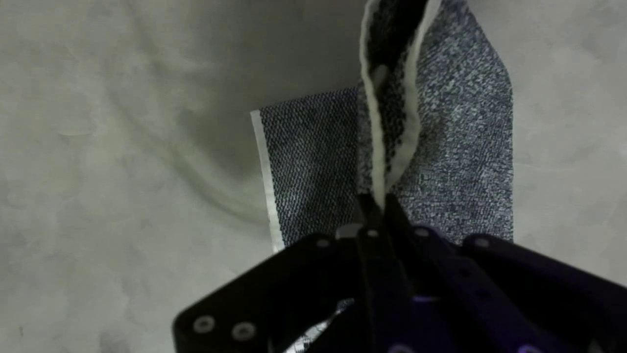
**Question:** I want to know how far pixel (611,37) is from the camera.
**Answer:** 317mm.

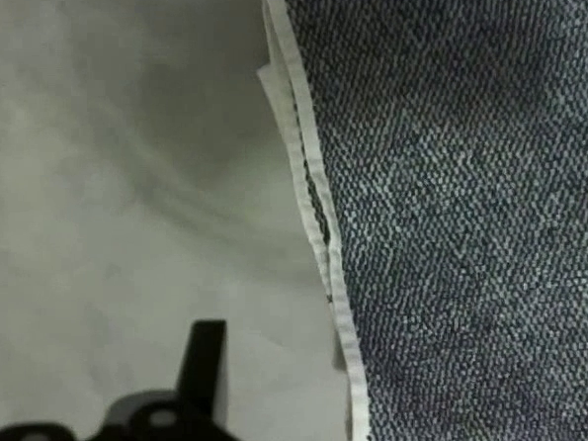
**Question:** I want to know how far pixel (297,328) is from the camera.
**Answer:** 368mm.

